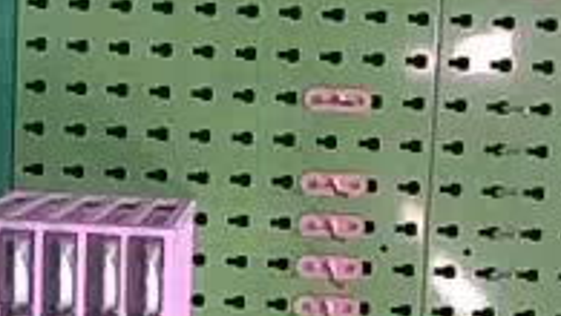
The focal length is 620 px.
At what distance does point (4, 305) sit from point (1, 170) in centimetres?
17.6

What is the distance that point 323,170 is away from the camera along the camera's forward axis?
740mm

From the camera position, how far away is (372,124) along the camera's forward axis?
0.733m

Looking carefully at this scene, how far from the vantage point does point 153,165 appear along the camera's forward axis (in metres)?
0.737

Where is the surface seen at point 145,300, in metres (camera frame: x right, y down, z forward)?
(-0.130, 0.136, 0.605)

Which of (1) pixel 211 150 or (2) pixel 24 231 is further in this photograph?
(1) pixel 211 150

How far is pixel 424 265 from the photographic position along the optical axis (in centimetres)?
75.5

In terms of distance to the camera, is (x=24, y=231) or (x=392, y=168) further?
(x=392, y=168)

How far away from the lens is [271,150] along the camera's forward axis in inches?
29.00

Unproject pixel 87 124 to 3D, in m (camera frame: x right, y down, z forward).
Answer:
(-0.228, -0.040, 0.730)

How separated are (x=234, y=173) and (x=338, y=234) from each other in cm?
14.3

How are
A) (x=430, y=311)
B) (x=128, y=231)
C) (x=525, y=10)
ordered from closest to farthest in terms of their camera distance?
(x=128, y=231), (x=525, y=10), (x=430, y=311)

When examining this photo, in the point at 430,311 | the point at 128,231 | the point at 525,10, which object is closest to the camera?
the point at 128,231

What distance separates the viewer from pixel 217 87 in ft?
2.379

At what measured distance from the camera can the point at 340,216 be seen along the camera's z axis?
29.43 inches

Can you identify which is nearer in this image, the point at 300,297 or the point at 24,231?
the point at 24,231

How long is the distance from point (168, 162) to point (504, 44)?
41.8 centimetres

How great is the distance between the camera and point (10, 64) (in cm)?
70.6

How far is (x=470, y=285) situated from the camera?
29.88 inches

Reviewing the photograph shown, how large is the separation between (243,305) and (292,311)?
0.199ft

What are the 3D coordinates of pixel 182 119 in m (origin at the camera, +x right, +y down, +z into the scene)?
(-0.116, -0.047, 0.731)

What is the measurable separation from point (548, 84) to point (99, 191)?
1.784ft

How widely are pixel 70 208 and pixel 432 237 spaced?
41.7 cm
